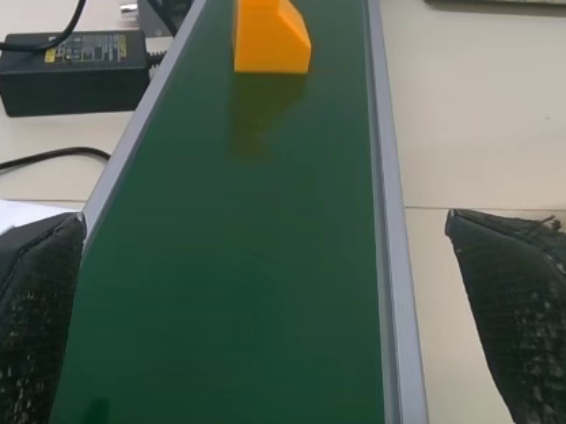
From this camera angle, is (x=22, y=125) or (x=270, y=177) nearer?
(x=270, y=177)

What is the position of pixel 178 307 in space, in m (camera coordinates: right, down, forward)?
(-0.026, 0.024, 0.134)

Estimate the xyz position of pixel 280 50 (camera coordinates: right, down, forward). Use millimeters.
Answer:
(-1, -66, 216)

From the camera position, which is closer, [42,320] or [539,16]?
[42,320]

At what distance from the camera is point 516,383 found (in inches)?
3.35

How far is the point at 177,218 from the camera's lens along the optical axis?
0.513ft

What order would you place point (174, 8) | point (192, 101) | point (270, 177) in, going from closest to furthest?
point (270, 177) < point (192, 101) < point (174, 8)

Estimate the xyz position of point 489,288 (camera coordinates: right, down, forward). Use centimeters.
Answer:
(3.3, 1.2, 9.2)

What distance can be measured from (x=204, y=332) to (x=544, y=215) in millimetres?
221

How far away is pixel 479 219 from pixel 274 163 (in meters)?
0.09

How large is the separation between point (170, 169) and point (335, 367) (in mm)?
83

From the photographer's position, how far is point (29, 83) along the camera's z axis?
298 mm

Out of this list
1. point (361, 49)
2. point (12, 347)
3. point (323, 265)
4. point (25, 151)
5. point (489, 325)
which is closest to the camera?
point (12, 347)

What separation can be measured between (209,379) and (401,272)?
0.06 meters

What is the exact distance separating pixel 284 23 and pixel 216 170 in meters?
0.07

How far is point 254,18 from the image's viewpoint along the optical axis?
0.20 m

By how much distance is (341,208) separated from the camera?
0.550 feet

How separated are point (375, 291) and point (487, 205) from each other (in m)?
0.17

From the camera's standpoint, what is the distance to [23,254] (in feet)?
0.23

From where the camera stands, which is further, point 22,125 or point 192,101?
point 22,125

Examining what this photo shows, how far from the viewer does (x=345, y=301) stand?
5.59 inches

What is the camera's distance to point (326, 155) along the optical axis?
18.7 centimetres

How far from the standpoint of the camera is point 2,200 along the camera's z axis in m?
0.22
